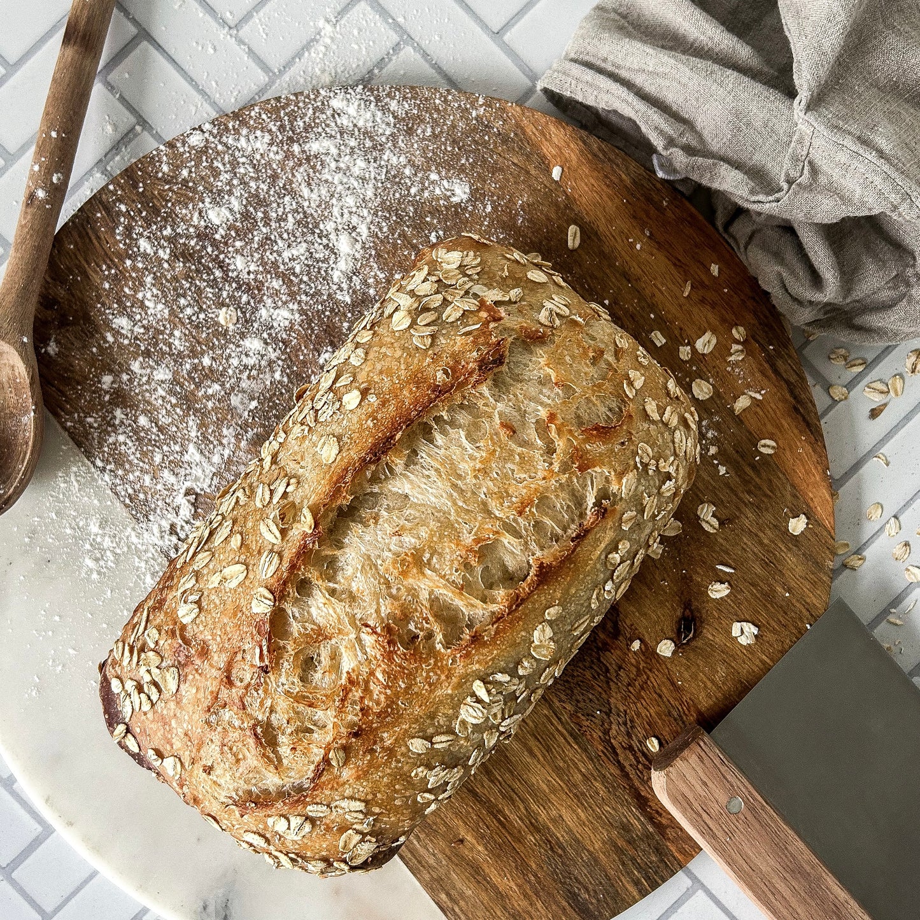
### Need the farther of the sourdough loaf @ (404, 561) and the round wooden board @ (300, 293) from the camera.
the round wooden board

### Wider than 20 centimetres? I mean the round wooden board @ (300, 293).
yes

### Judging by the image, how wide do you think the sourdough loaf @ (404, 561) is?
approximately 12.0 centimetres

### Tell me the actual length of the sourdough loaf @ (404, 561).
approximately 20.7 centimetres

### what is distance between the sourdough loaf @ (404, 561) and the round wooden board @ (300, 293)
approximately 12.8 centimetres

